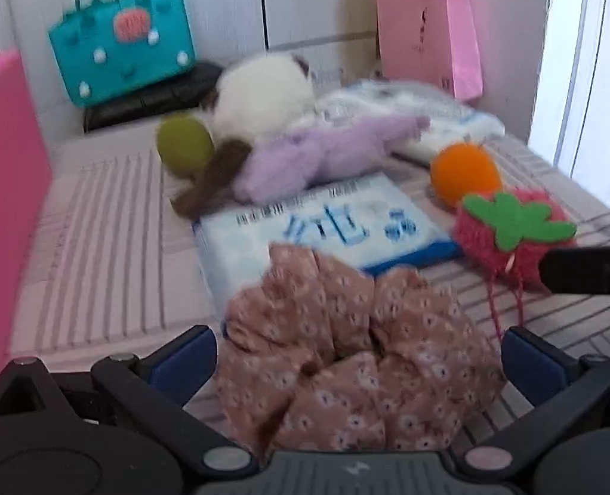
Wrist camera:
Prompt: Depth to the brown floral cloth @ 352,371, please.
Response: about 13.7 cm

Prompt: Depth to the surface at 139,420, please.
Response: about 7.1 cm

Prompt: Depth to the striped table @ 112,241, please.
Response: about 25.9 cm

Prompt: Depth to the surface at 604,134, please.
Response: about 80.8 cm

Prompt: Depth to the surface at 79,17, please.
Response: about 73.3 cm

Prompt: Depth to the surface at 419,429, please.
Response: about 11.9 cm

